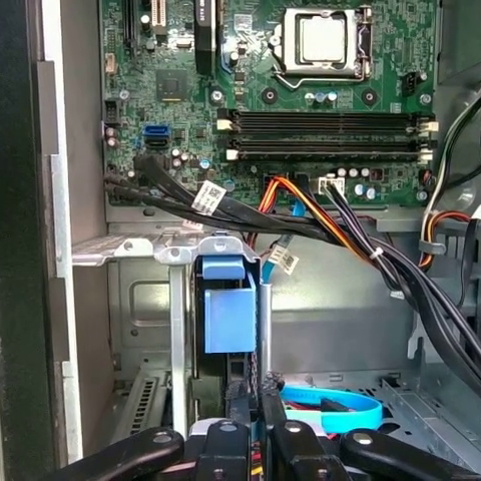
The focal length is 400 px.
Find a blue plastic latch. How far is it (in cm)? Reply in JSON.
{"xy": [229, 308], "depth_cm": 16.2}
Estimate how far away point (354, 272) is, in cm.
32.8
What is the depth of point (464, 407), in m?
0.27
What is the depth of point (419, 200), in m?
0.31
